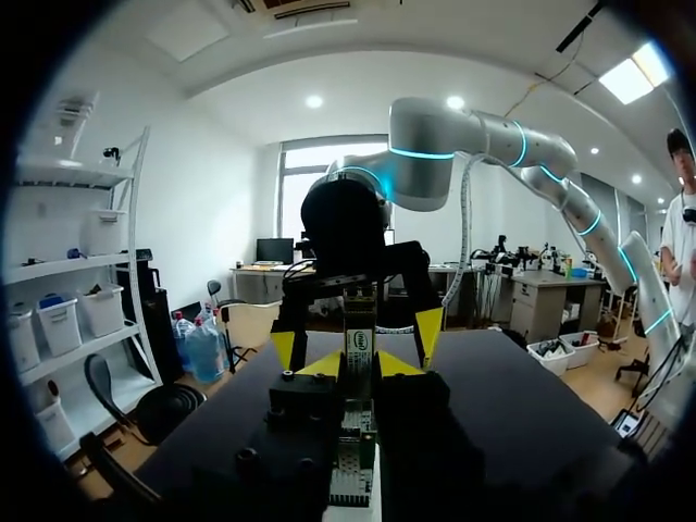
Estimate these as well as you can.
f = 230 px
the surface at (175, 195) ↔ the surface at (288, 85) distance (m): 1.54
viewer distance to the surface at (175, 195) (m): 1.62
closer one (the surface at (531, 219), the surface at (288, 85)): surface at (288, 85)
foreground pick, the surface at (413, 228) vs the surface at (512, 295): surface at (512, 295)
